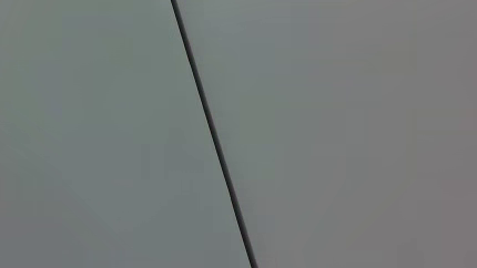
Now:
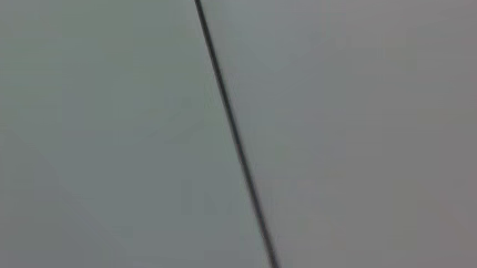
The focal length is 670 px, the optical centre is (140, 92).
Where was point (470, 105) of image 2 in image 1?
[406, 60]
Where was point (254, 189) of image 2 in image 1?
[217, 140]
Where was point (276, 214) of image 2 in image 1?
[237, 160]
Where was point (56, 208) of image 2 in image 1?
[36, 160]
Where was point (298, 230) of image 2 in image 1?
[257, 174]
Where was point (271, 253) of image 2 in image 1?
[232, 195]
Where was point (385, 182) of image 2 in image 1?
[332, 129]
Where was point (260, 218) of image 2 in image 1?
[222, 165]
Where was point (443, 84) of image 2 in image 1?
[382, 42]
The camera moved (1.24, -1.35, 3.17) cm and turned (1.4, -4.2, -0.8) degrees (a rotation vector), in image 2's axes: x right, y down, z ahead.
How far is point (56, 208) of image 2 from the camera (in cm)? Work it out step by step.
Match in image 1: (36, 160)
Lens distortion: small
Corrected for the turn = (36, 160) rotated by (-1.4, 4.2, 0.8) degrees = (85, 175)
Disparity in y = 175 - 208 = -33 px
Pixels from centre = 175 - 92 = 83 px
Depth = (focal length * move down - pixels from centre * move ahead) / disparity = (670 * (-1.35) - 83 * 3.17) / (-33) = (-904.5 - 263.11) / (-33) = -1167.61 / (-33) = 35.4 cm
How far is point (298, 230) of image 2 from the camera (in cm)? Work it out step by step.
Match in image 1: (257, 174)
Lens distortion: small
Corrected for the turn = (257, 174) rotated by (-1.4, 4.2, 0.8) degrees = (308, 194)
Disparity in y = 194 - 230 = -36 px
Pixels from centre = 194 - 92 = 102 px
Depth = (focal length * move down - pixels from centre * move ahead) / disparity = (670 * (-1.35) - 102 * 3.17) / (-36) = (-904.5 - 323.34) / (-36) = -1227.84 / (-36) = 34.1 cm
